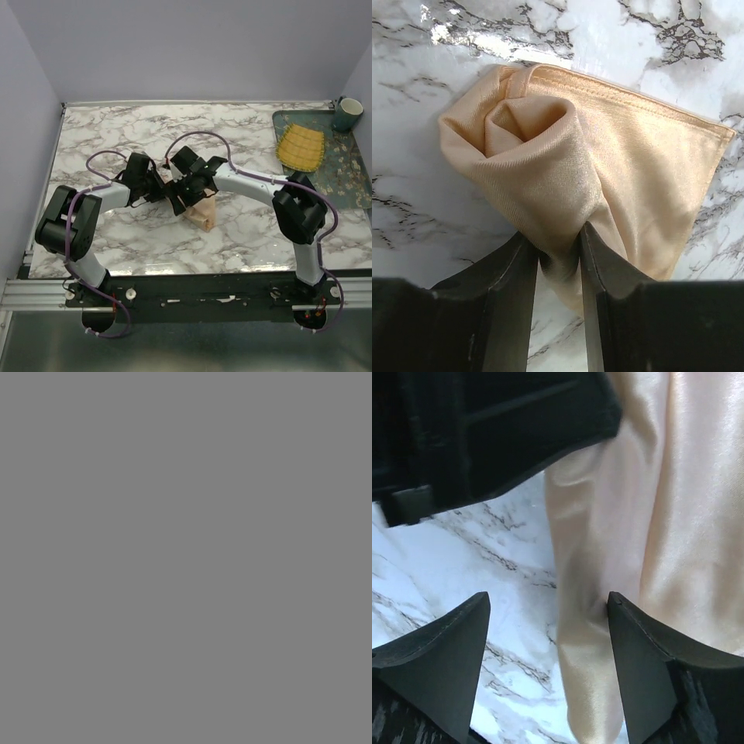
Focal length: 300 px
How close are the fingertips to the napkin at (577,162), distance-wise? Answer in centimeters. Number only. 4.2
